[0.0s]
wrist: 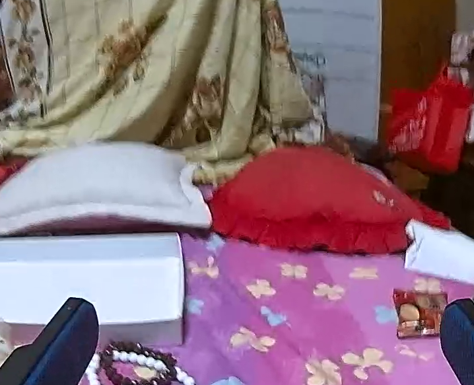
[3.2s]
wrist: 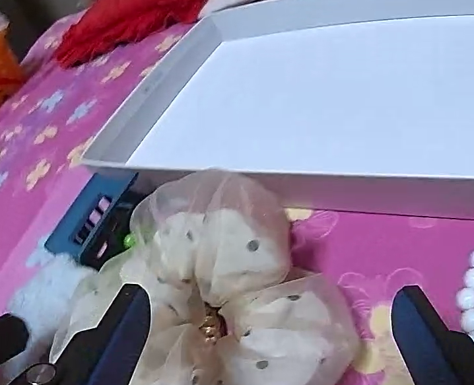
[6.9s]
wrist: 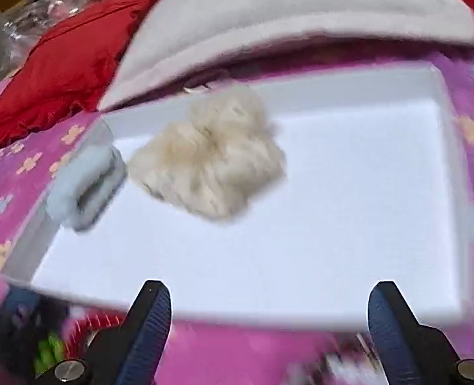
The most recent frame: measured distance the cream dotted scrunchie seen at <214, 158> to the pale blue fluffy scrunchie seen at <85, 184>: 12.3 centimeters.
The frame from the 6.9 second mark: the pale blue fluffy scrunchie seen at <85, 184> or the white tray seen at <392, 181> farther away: The pale blue fluffy scrunchie.
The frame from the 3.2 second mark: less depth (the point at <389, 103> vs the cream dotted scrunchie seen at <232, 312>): The cream dotted scrunchie seen at <232, 312>.
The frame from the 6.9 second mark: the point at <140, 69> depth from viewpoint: 44.8 centimeters.
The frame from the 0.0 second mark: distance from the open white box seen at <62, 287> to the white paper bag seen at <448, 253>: 51.8 centimeters.
